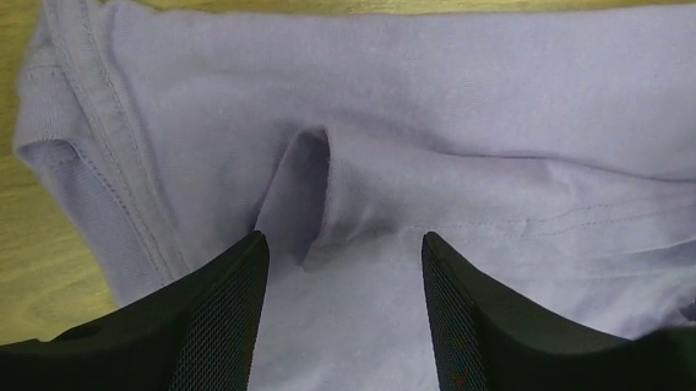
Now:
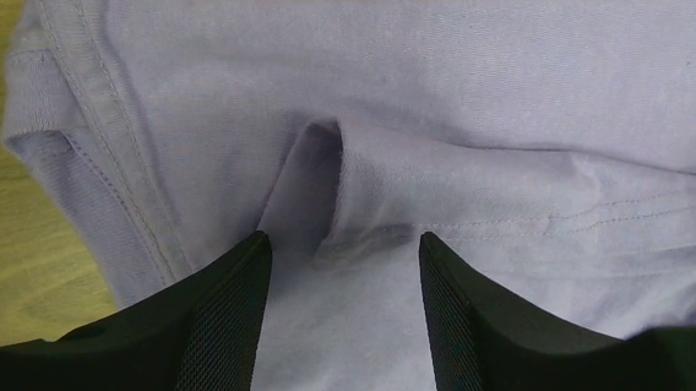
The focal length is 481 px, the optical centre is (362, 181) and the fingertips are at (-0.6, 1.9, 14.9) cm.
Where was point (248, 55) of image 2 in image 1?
[242, 70]
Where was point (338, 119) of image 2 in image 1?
[326, 128]
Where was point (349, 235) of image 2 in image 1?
[337, 237]
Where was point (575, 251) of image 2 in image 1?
[552, 253]
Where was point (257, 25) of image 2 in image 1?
[251, 42]
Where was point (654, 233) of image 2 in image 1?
[628, 236]
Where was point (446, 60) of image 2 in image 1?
[427, 74]
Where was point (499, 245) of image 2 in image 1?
[479, 247]
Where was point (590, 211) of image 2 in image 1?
[565, 215]
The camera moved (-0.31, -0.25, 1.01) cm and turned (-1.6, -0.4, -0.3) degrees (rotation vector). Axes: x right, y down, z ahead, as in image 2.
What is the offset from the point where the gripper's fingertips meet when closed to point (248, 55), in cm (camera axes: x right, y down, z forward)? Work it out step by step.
In image 1: (242, 70)
Lens distortion: small
With the camera's turn undone = (242, 70) rotated by (1.6, 0.4, 0.3) degrees = (245, 55)
Shift in x = 245 - 248 = -3 px, too small to triangulate
Depth by eye ≈ 13.3 cm
Right of the camera = (x - centre x) · depth / focal length = (248 - 362) · 13.3 / 481 = -3.2 cm
Down from the camera = (y - centre y) · depth / focal length = (55 - 181) · 13.3 / 481 = -3.5 cm
From the fingertips = (right, down, depth) - fingertips = (-3.2, -3.5, 13.3) - (-0.6, 1.9, 14.9) = (-2.6, -5.4, -1.6) cm
Would the fingertips close on that exact spot? no
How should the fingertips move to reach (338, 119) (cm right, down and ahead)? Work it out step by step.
In image 1: (326, 128)
Lens distortion: small
With the camera's turn undone = (326, 128) rotated by (1.6, 0.4, 0.3) degrees = (330, 114)
Shift in x = 330 - 338 = -8 px, too small to triangulate
Depth by eye ≈ 13.3 cm
Right of the camera = (x - centre x) · depth / focal length = (338 - 362) · 13.3 / 481 = -0.7 cm
Down from the camera = (y - centre y) · depth / focal length = (119 - 181) · 13.3 / 481 = -1.7 cm
From the fingertips = (right, down, depth) - fingertips = (-0.7, -1.7, 13.3) - (-0.6, 1.9, 14.9) = (-0.1, -3.6, -1.6) cm
Would the fingertips close on that exact spot? no
